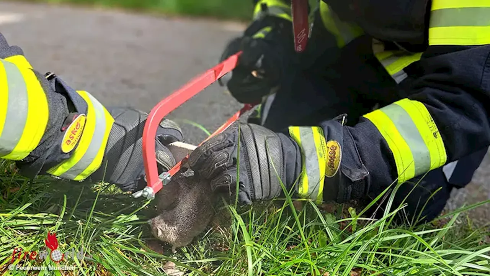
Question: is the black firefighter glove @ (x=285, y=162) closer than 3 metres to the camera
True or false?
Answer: true

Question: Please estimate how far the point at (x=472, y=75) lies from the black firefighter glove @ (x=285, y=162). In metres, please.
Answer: ~0.32 metres

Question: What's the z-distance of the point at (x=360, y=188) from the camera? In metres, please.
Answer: ~1.27 metres

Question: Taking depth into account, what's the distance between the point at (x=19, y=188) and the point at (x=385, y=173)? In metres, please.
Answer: ~0.59 metres

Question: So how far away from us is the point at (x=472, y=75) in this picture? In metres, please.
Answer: ~1.24 metres

